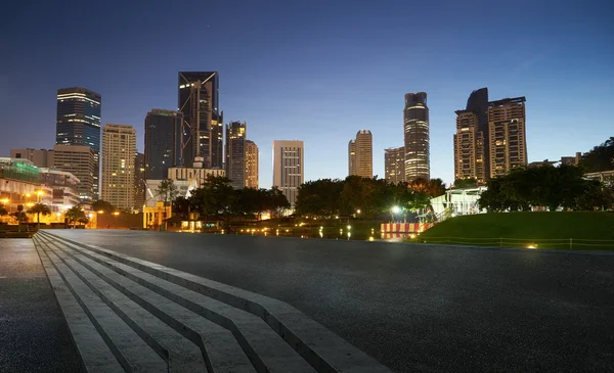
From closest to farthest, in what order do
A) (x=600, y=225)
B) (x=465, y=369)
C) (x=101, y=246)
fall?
(x=465, y=369) < (x=101, y=246) < (x=600, y=225)

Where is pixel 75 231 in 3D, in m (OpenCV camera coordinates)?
(-30.69, 5.96, 52.88)

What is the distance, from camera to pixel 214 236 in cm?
3559

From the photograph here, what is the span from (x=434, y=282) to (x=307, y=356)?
5.85 meters

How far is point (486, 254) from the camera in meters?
15.2

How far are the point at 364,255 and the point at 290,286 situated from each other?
7111 mm

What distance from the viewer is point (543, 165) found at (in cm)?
4253

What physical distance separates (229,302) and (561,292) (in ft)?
22.6

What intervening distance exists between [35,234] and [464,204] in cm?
6118

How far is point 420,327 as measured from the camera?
601cm

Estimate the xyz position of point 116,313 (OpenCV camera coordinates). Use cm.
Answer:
(-367, 244, 767)

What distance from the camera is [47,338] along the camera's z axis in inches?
259

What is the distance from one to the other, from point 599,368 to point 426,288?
4488 millimetres

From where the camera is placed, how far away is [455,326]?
604 centimetres

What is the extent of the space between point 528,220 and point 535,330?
94.7ft

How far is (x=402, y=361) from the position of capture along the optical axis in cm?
470

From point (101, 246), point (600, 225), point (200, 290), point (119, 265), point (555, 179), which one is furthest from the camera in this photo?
point (555, 179)

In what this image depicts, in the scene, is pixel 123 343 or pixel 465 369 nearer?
pixel 465 369

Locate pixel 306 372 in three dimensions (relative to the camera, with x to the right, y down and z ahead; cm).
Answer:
(-1, 198, 425)

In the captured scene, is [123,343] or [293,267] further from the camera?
[293,267]

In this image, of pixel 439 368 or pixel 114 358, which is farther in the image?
pixel 114 358

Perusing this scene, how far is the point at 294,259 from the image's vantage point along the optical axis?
15.2m

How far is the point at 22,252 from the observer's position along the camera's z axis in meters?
23.5
